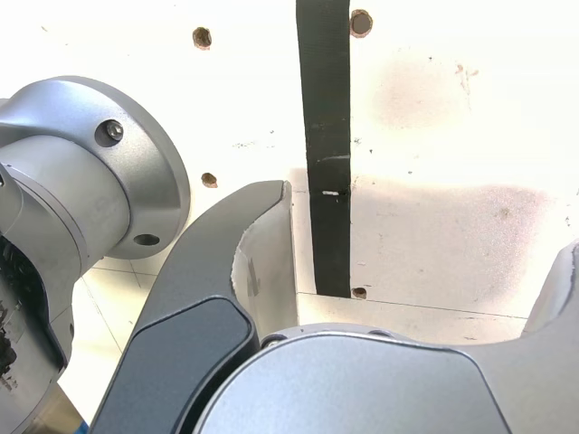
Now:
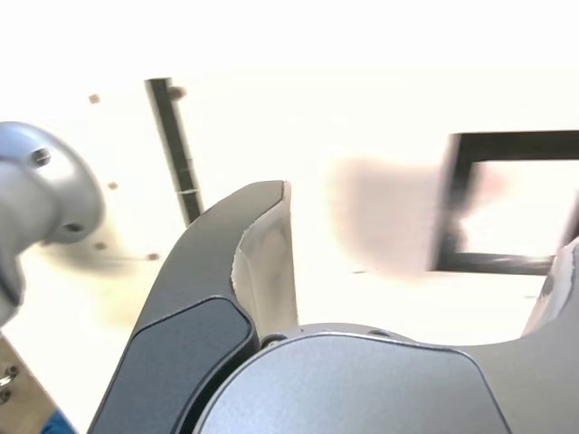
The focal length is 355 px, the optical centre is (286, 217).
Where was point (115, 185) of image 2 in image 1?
[212, 179]
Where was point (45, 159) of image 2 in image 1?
[116, 136]
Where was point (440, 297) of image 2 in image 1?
out of view
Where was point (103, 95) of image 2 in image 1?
[219, 33]
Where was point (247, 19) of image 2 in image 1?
out of view
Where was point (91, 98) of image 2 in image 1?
[198, 36]
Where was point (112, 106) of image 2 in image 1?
[231, 51]
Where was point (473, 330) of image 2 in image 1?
out of view
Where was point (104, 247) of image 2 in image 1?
hidden
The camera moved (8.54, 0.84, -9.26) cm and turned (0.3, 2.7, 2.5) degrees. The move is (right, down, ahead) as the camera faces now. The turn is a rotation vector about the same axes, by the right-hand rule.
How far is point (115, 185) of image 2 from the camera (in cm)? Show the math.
Match in image 1: (212, 179)
Lens distortion: small
Without the rotation = (212, 179) rotated by (-0.3, -2.7, -2.5) degrees = (193, 184)
Shift in x = 193 - 115 = 78 px
Pixels from centre = 193 - 286 = -93 px
Depth = (focal length × move right - pixels from centre × move ahead) / shift = (355 × 8.54 - (-93) × (-9.26)) / 78 = (3031.7 - 861.18) / 78 = 2170.52 / 78 = 27.8 cm
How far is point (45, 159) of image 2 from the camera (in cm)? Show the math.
Match in image 1: (116, 136)
Lens distortion: small
Without the rotation = (116, 136) rotated by (-0.3, -2.7, -2.5) degrees = (92, 144)
Shift in x = 92 - 45 = 47 px
Pixels from centre = 92 - 286 = -194 px
Depth = (focal length × move right - pixels from centre × move ahead) / shift = (355 × 8.54 - (-194) × (-9.26)) / 47 = (3031.7 - 1796.44) / 47 = 1235.26 / 47 = 26.3 cm
